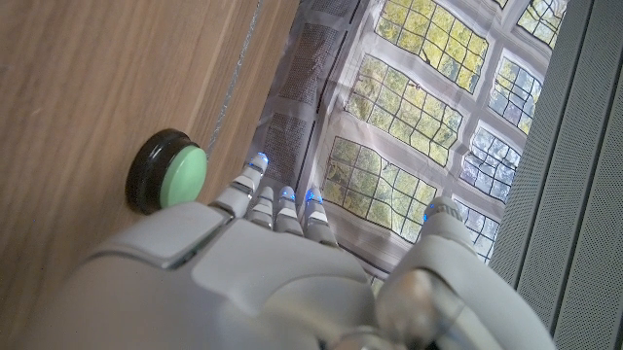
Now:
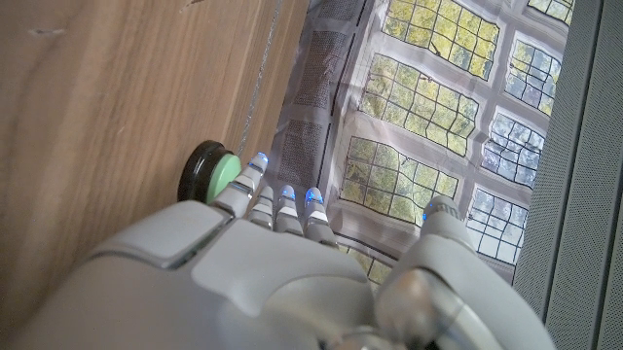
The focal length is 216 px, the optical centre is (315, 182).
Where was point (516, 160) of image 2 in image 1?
[493, 175]
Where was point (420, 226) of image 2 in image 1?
[396, 231]
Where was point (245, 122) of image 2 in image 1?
[220, 111]
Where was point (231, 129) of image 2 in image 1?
[200, 119]
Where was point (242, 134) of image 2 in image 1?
[215, 124]
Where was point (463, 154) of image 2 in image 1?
[444, 164]
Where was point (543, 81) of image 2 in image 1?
[524, 100]
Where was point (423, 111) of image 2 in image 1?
[409, 118]
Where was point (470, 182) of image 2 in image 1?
[448, 192]
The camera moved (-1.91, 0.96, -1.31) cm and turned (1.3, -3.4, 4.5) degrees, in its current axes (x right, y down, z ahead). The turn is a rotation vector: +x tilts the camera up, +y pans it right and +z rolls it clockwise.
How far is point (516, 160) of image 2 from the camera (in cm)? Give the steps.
In image 1: (493, 175)
Lens distortion: small
With the camera's turn undone = (493, 175) rotated by (-1.3, 3.4, -4.5) degrees = (514, 164)
Parallax in y = 164 - 160 = 4 px, too small to triangulate
Estimated depth ≈ 67.7 cm
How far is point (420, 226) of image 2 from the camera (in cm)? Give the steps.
In image 1: (396, 231)
Lens distortion: small
With the camera's turn undone = (396, 231) rotated by (-1.3, 3.4, -4.5) degrees = (415, 230)
Parallax in x = 415 - 420 = -5 px, too small to triangulate
Estimated depth ≈ 56.4 cm
